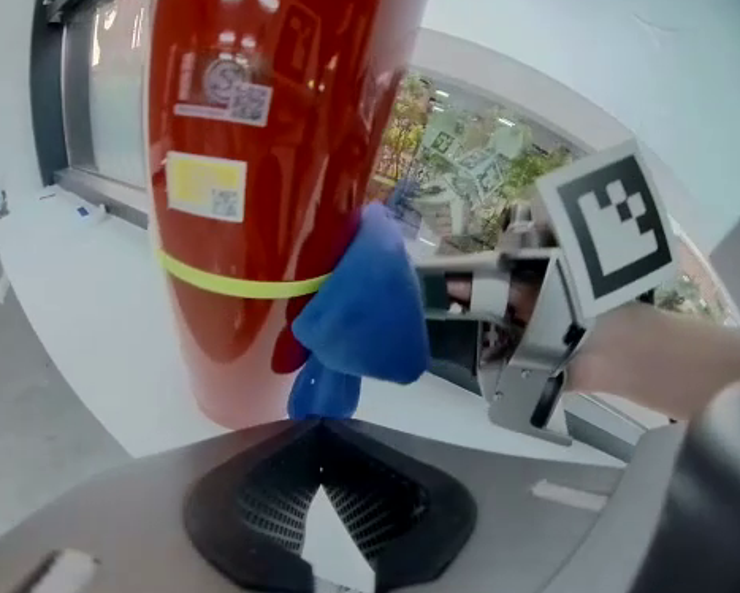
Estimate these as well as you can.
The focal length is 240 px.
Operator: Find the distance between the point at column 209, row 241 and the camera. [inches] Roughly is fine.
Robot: 3 inches
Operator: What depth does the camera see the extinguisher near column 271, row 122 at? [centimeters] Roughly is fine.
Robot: 6 centimeters
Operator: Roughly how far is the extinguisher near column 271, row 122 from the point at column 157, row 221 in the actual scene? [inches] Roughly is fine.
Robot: 3 inches
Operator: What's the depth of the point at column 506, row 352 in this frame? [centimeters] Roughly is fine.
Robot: 13 centimeters
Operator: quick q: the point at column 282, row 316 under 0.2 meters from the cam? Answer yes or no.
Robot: Yes
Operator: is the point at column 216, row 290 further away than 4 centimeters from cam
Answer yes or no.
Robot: Yes
